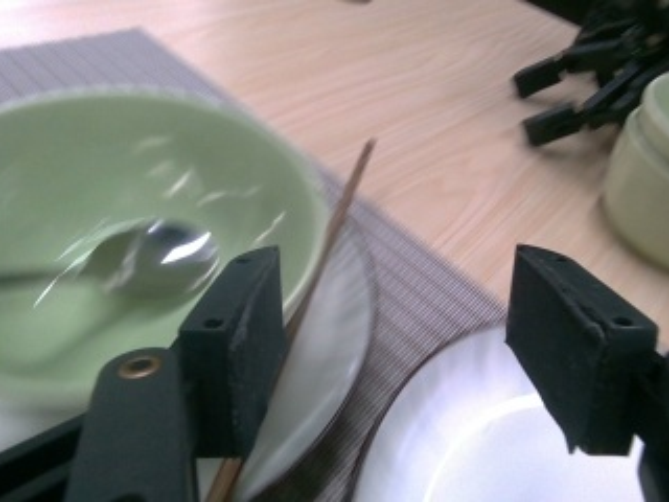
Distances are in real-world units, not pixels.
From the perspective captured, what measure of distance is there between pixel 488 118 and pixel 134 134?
28.4cm

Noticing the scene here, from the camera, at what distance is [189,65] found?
0.339 metres

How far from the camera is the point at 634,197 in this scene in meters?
0.257

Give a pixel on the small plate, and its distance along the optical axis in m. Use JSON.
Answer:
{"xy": [333, 346], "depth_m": 0.176}

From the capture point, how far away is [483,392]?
170mm

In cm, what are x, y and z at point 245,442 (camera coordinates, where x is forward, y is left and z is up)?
(7.5, 1.4, -3.1)

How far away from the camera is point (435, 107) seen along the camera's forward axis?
36.4 centimetres

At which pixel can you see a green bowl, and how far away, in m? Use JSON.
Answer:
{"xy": [67, 210], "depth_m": 0.178}

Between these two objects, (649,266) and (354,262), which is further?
(649,266)

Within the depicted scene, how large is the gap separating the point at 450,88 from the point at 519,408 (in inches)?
11.74

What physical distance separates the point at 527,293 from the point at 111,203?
16.6cm

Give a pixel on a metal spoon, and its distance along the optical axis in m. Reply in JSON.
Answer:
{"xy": [145, 256], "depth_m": 0.177}

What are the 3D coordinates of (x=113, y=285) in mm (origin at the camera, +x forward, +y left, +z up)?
(166, 79, -12)

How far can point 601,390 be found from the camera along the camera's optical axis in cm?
7.0

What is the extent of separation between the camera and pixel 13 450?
63 millimetres

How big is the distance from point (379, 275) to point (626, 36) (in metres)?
0.298

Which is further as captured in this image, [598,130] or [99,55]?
[598,130]

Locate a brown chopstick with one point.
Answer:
(335, 214)

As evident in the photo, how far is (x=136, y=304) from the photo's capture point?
0.604 ft

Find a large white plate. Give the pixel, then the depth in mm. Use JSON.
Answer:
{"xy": [454, 440], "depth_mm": 162}

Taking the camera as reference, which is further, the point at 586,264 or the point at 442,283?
the point at 586,264

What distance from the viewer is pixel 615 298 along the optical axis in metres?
0.077
